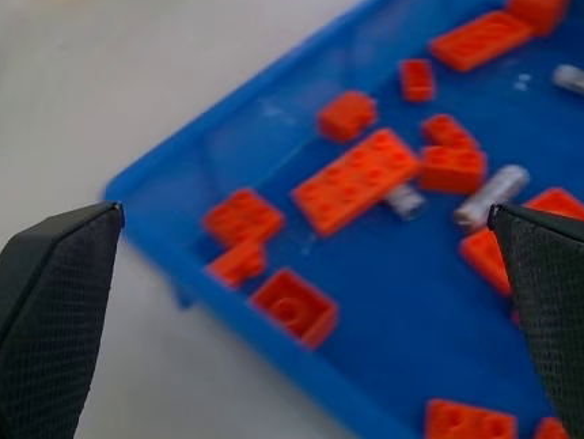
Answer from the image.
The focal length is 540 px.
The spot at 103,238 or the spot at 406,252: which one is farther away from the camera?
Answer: the spot at 406,252
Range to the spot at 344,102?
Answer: 0.310m
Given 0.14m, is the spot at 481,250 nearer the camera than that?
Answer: no
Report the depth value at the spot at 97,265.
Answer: 0.085m
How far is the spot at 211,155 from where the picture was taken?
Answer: 0.256m
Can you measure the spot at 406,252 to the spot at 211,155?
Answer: 0.105m
